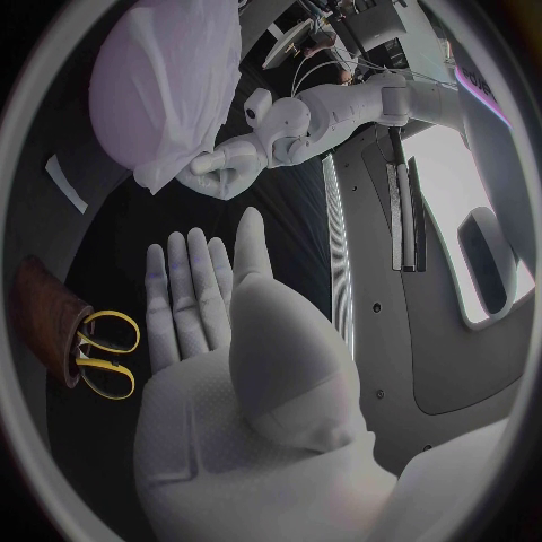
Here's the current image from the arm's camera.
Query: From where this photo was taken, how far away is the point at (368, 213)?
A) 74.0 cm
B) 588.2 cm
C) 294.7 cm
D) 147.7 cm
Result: D)
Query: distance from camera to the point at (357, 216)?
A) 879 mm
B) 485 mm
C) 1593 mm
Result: C)
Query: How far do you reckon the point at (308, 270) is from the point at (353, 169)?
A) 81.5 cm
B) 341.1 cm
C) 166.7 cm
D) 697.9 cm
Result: C)
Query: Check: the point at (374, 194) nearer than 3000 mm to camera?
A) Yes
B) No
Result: A)
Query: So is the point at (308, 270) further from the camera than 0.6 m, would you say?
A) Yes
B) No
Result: A)
